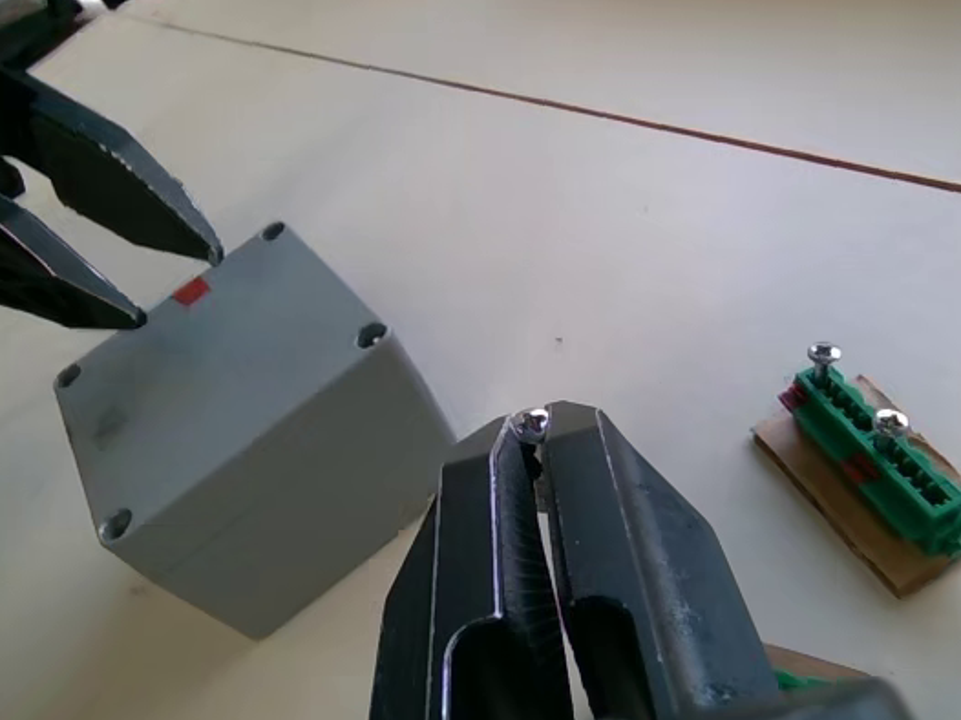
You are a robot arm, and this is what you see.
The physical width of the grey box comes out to 7.2 cm.
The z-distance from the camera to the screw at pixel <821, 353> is 16.0 cm.
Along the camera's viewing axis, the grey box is 14.9 cm out.
